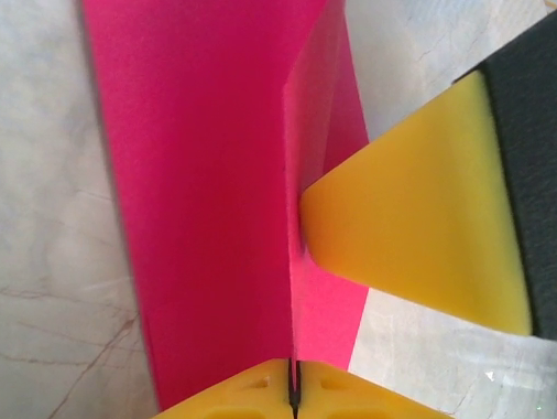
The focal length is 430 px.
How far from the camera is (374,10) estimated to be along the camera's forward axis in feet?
0.542

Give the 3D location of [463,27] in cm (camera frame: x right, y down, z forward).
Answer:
(10.3, -10.1, 23.7)

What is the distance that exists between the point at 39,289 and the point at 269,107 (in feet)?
0.217

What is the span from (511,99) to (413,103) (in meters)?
0.135

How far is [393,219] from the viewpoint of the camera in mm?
66

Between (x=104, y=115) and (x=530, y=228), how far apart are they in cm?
7.5

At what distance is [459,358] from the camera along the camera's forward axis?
0.192 metres

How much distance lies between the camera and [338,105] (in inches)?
5.55

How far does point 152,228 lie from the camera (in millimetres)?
88

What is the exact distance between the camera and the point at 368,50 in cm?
15.9

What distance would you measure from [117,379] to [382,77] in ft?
0.449

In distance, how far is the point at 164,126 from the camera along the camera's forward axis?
9.2cm

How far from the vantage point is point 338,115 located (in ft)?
0.460

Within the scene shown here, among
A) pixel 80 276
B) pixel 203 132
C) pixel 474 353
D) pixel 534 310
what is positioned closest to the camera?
pixel 534 310

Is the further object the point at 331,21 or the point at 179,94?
the point at 331,21

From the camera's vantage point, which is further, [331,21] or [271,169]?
[331,21]

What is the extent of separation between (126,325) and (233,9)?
77 mm

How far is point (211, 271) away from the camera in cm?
9.6

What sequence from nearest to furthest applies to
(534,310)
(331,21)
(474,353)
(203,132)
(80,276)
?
(534,310), (80,276), (203,132), (331,21), (474,353)

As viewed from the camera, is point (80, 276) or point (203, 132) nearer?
point (80, 276)

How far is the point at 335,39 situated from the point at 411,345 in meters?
0.114

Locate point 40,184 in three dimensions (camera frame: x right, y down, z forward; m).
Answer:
(-0.041, -0.004, 0.075)

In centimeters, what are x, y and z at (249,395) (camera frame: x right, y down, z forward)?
(-0.5, 3.2, 7.4)
